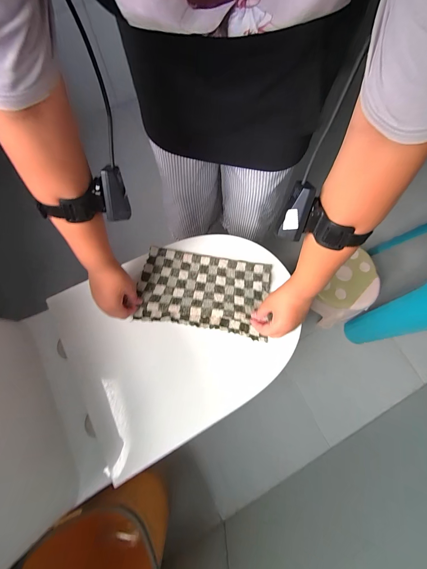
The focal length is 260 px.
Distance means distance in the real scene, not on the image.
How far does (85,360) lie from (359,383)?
0.923m

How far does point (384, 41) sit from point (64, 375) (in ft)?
2.188

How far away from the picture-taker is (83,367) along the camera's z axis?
508 millimetres

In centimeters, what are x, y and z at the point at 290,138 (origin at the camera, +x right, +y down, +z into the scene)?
(12.6, -23.8, 42.6)

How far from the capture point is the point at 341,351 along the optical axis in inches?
40.09

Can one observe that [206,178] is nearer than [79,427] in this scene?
No

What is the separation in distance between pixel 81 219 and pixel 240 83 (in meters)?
0.314

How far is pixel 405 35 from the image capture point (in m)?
0.175

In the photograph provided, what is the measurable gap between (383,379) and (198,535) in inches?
31.27

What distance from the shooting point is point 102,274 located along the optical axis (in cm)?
41.3

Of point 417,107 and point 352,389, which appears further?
point 352,389

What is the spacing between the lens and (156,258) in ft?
1.805

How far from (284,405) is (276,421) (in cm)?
6.3

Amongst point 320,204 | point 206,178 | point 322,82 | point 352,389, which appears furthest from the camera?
point 352,389

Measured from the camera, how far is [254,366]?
1.624 ft

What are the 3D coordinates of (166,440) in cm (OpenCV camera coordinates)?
(-8.3, 27.5, 45.9)

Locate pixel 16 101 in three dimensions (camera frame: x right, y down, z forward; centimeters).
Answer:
(-17.6, -16.4, 23.4)

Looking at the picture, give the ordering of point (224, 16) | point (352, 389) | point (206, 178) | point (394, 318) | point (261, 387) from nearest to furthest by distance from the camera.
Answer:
point (224, 16)
point (261, 387)
point (206, 178)
point (394, 318)
point (352, 389)

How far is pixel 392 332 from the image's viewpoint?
79.3 cm

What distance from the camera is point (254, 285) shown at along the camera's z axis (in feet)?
1.762

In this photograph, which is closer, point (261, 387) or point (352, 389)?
point (261, 387)

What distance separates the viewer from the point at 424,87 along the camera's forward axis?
18.4cm

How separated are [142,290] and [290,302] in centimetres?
28.8
